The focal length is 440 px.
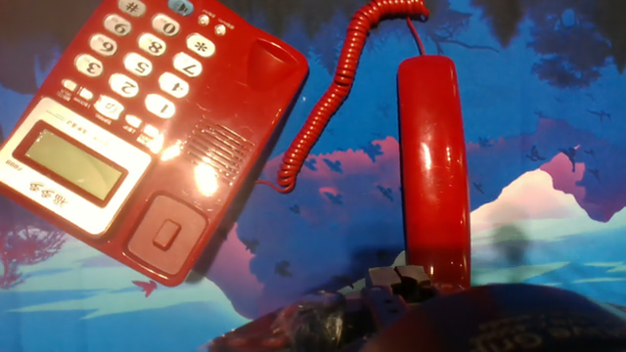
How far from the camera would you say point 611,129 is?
0.369m

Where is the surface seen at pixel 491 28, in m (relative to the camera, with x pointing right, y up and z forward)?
(0.143, 0.125, 0.369)

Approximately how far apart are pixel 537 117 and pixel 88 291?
40.4 centimetres

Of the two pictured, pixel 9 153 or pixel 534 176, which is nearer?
pixel 9 153

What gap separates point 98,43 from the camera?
33.1 centimetres

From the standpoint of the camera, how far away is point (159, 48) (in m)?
0.333

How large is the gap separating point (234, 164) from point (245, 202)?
0.050 meters

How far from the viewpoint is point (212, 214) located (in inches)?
12.99

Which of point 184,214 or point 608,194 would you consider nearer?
point 184,214

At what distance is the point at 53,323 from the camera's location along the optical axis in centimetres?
37.7

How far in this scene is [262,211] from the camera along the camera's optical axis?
374mm

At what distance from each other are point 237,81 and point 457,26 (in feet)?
0.615

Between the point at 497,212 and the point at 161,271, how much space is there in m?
0.273

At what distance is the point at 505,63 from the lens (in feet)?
1.214

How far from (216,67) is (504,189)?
0.834 ft

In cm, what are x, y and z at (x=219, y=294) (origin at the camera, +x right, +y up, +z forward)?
(-8.5, -9.8, 37.6)

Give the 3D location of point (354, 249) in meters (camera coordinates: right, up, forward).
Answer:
(0.030, -0.060, 0.374)

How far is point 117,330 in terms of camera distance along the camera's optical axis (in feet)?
1.236

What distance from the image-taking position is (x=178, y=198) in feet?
1.080

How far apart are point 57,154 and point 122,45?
92 mm

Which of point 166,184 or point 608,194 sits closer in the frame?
point 166,184
